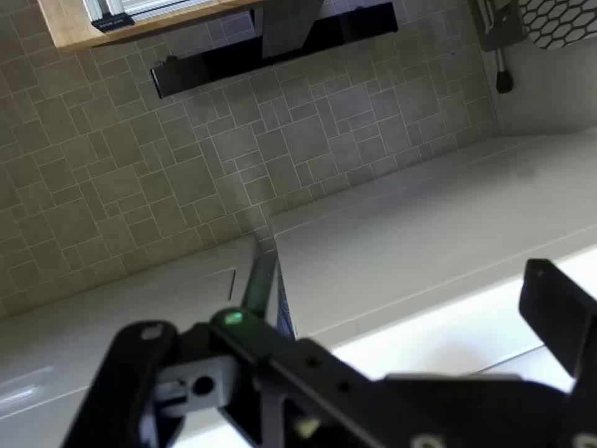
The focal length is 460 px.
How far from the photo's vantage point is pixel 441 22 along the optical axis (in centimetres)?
126.0

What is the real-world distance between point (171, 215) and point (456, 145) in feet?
2.735

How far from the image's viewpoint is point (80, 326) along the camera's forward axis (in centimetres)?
94.2

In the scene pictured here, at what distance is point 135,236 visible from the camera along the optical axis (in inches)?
50.18

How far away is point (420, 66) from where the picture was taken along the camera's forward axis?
127.5 cm

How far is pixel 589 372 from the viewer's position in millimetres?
87

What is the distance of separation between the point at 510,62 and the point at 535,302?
1.192 m

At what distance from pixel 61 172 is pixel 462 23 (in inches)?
46.01

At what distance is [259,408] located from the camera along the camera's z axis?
10.1 cm

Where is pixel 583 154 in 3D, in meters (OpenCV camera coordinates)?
(0.496, -0.122, 0.782)

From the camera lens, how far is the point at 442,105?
1.295 m

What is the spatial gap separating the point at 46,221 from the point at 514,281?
1.207 metres

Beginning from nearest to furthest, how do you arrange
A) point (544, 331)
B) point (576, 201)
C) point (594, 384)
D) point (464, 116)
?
1. point (594, 384)
2. point (544, 331)
3. point (576, 201)
4. point (464, 116)

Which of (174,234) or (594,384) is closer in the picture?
(594,384)

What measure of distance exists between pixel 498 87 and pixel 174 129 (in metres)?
0.885

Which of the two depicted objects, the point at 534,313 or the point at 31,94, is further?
the point at 31,94

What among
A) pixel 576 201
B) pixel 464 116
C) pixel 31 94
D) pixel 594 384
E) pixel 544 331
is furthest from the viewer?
pixel 464 116

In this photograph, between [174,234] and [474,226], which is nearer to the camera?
[474,226]

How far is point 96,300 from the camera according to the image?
3.730 feet

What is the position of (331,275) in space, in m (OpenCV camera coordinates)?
(0.045, 0.069, 0.614)

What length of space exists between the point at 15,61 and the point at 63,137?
213mm

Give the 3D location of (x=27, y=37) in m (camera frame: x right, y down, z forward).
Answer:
(-0.685, -0.474, 1.179)

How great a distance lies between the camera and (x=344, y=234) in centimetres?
80.2
